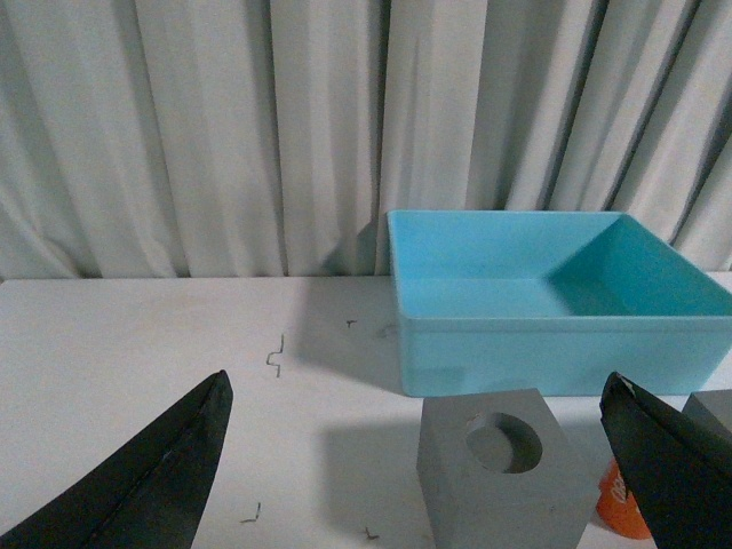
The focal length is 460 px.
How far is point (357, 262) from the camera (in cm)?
63.5
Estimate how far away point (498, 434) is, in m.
0.32
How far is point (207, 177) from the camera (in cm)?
54.5
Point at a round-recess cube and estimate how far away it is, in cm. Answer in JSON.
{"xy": [498, 479], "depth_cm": 27.7}
